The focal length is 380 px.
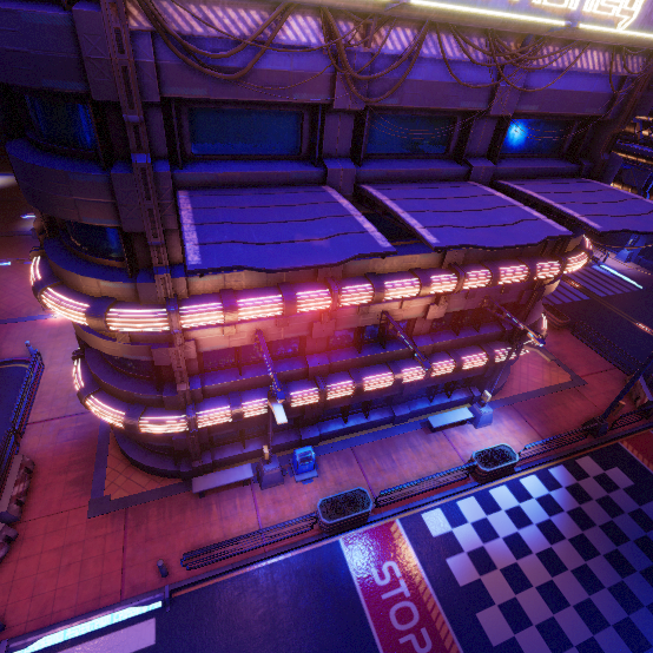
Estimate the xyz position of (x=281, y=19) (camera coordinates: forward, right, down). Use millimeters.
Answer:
(7548, -956, -6421)

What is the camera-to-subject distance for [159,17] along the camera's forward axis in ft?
22.3

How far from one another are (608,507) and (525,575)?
597 centimetres

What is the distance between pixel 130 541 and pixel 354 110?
55.3 feet

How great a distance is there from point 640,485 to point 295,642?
17.6 m

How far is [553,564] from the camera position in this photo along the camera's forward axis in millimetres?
15802

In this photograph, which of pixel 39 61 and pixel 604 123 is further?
pixel 604 123

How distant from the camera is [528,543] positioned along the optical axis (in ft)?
53.5

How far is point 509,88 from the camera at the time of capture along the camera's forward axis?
10201 millimetres

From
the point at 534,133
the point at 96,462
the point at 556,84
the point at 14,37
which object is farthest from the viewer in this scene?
the point at 96,462

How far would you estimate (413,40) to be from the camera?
878cm

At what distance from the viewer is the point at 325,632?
13307mm

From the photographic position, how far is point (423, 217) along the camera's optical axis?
29.8 feet

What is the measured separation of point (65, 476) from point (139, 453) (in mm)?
3152

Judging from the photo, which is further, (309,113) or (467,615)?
(467,615)

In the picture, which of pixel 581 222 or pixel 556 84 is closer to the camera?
pixel 581 222

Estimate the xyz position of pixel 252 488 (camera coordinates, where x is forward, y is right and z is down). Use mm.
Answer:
(16684, -3230, 6998)

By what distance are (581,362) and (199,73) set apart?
90.8ft

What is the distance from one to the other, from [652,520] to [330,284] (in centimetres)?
1842

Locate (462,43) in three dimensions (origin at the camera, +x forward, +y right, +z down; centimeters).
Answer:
(937, 347, -726)

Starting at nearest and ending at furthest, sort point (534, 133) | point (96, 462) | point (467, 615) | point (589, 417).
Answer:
point (534, 133) < point (467, 615) < point (96, 462) < point (589, 417)

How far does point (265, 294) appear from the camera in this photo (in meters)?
11.8

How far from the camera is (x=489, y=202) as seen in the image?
410 inches
